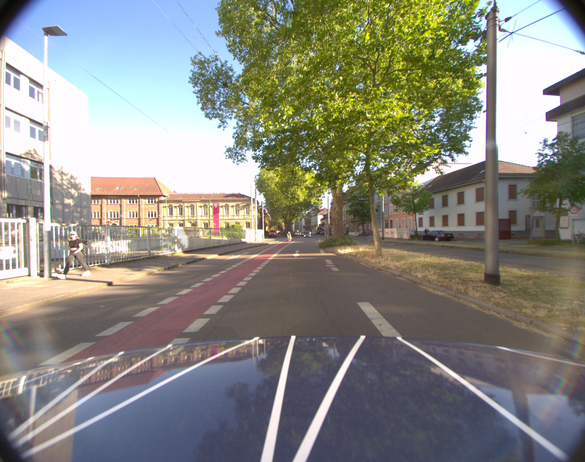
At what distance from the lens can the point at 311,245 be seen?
2413 cm

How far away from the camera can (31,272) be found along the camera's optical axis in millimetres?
6943

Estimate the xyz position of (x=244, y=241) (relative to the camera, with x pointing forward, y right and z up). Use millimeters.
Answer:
(28426, -6842, -1162)

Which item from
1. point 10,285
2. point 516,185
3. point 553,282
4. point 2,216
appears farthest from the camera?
point 516,185

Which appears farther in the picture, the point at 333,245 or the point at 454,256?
the point at 333,245

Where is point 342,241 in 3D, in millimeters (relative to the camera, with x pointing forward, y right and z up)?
(17428, 4137, -709)

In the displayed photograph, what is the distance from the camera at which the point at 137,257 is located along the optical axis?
13.3 metres

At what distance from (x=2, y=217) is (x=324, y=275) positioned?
33062mm

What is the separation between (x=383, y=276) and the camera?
7180mm

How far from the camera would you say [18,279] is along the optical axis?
6758 mm

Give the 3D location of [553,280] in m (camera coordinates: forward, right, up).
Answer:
(6.02, 7.60, -1.39)

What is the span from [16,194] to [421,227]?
56219mm

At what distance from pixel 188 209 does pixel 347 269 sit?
54783 millimetres

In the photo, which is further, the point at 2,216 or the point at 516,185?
the point at 516,185

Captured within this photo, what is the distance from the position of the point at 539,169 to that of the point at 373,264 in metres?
19.2

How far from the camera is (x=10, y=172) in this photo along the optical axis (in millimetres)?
25221

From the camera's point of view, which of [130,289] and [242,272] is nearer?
[130,289]

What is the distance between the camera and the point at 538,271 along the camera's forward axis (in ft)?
26.8

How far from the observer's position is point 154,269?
982 centimetres

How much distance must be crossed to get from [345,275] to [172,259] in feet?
35.6

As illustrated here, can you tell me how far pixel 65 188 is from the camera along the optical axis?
26756 mm

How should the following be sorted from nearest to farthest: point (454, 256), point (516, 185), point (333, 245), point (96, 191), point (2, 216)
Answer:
point (454, 256)
point (333, 245)
point (2, 216)
point (516, 185)
point (96, 191)

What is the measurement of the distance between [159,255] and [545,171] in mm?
29521
